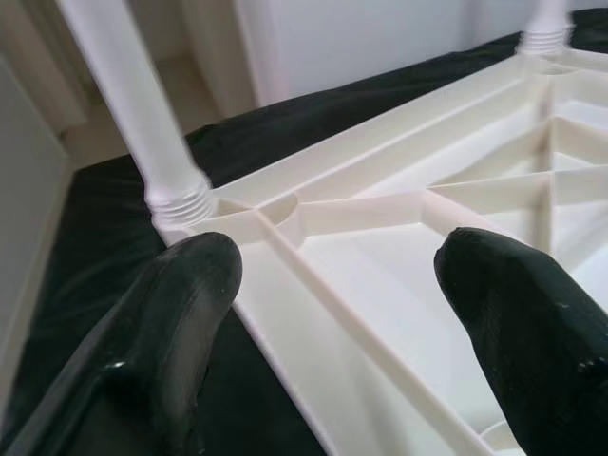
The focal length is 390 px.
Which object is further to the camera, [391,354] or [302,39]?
[302,39]

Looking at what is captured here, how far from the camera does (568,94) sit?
0.344 m

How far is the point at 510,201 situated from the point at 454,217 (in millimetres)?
46

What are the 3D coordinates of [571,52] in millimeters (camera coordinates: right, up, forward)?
(271, 180, 396)

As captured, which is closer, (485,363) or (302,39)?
(485,363)

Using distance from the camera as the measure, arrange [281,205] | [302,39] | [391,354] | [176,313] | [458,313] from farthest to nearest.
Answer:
[302,39] > [281,205] > [391,354] > [458,313] > [176,313]

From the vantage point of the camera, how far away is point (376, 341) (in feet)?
0.612

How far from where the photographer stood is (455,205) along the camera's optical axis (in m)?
0.251

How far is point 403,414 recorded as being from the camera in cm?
16.3

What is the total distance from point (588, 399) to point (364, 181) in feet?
0.861

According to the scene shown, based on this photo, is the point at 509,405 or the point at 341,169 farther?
the point at 341,169

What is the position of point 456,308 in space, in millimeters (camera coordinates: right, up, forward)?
(36, -20, 94)

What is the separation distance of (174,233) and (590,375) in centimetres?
26.7

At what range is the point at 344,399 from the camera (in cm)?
17.6

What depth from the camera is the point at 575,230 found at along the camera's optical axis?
0.754 ft

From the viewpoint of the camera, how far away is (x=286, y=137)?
0.424 m

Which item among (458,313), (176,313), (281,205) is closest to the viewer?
(176,313)

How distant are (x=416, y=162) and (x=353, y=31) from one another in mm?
266

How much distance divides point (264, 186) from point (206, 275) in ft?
0.750

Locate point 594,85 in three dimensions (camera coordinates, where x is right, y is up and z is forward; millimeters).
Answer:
(254, 127, 343)

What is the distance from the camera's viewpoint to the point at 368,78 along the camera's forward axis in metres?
0.523

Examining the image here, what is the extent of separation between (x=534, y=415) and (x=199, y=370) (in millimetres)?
61

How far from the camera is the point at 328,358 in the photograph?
195 mm
